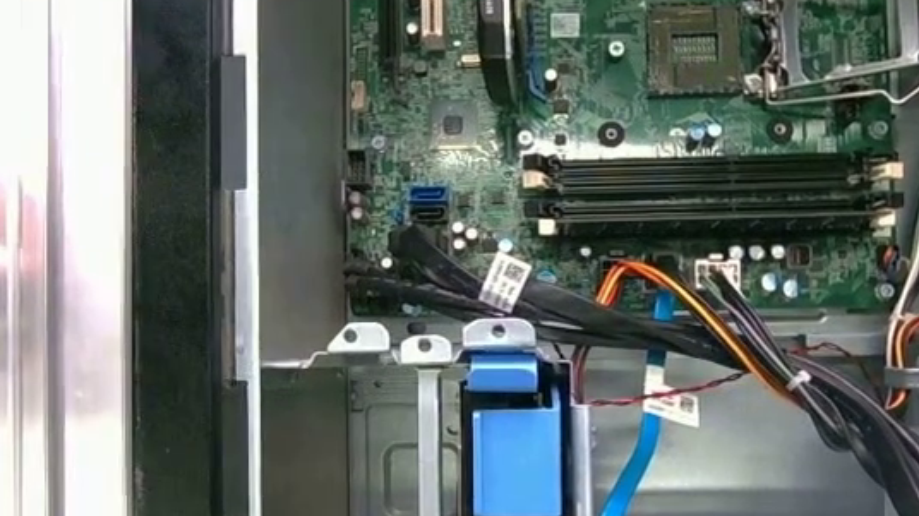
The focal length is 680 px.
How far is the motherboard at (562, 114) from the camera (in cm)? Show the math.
True size ~ 24.1 cm
Endpoints: (350, 114), (892, 114)
Apparent size = 892 - 350 = 542 px
Depth = focal length * true size / apparent size = 680 * 24.1 / 542 = 30.2 cm
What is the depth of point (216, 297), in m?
0.153
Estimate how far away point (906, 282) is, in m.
0.288
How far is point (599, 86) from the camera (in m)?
0.305
